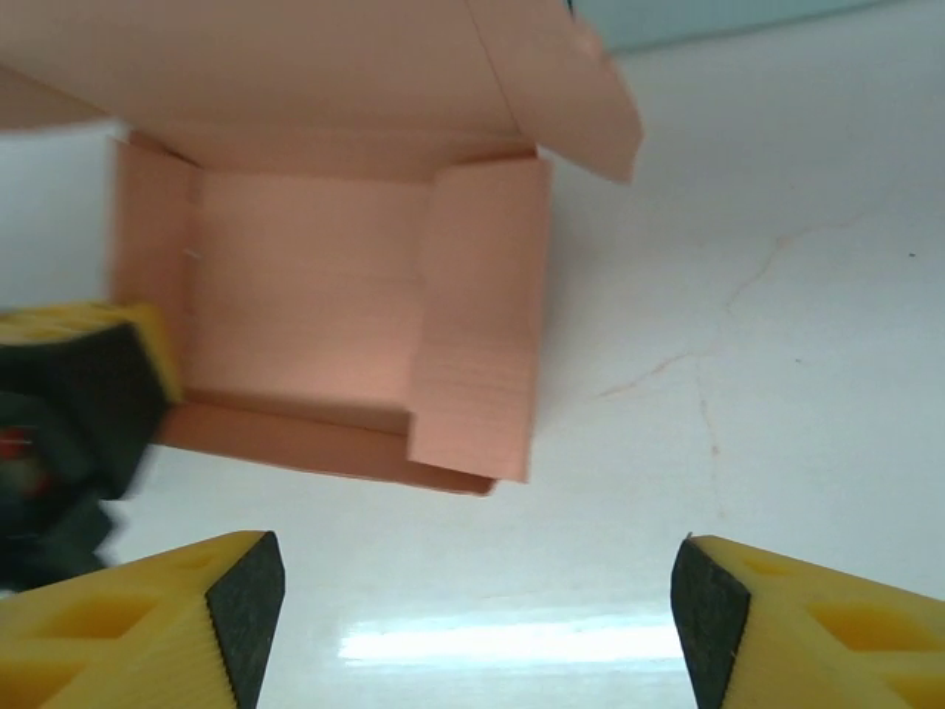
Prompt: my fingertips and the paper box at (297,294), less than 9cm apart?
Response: No.

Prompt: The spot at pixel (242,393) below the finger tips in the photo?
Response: No.

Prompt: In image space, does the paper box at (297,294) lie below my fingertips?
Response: No.

